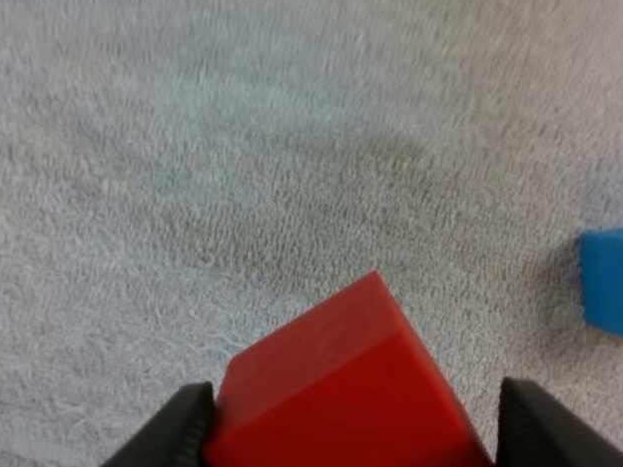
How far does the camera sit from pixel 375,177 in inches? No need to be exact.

10

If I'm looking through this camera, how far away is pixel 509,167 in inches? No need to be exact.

10

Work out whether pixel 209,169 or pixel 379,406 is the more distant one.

pixel 209,169

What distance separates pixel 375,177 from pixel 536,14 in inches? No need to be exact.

3

